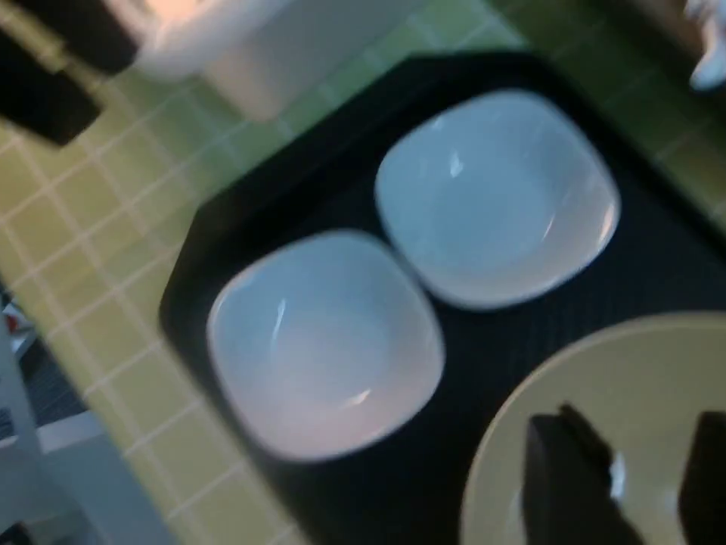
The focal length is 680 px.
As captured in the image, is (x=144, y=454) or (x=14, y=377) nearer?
(x=144, y=454)

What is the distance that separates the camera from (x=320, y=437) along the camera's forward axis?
385mm

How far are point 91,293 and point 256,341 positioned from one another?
12.3 cm

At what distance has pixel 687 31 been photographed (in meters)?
0.34

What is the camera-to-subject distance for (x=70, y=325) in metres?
0.45

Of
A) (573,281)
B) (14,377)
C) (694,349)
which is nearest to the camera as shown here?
(694,349)

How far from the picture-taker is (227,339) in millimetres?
419

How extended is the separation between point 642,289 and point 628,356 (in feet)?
0.27

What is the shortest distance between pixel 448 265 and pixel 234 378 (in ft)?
0.48

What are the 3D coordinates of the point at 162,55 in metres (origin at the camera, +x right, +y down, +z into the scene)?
(-0.095, -0.103, 0.330)

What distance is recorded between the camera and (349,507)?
1.285 feet

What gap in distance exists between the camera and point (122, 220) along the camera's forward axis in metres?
0.47

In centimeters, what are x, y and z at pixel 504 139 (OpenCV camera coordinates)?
(8.6, -8.0, 41.5)

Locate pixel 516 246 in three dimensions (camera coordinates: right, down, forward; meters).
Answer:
(0.092, -0.016, 0.408)

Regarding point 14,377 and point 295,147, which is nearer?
point 295,147

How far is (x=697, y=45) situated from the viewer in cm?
34.0

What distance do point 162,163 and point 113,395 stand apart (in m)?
0.16

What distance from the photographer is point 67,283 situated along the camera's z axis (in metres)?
0.46

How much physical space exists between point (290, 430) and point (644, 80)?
310 mm

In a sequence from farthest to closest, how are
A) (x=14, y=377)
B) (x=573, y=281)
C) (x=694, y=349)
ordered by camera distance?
(x=14, y=377)
(x=573, y=281)
(x=694, y=349)

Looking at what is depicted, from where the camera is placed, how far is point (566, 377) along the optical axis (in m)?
0.33

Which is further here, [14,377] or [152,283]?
[14,377]

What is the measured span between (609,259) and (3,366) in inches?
18.93
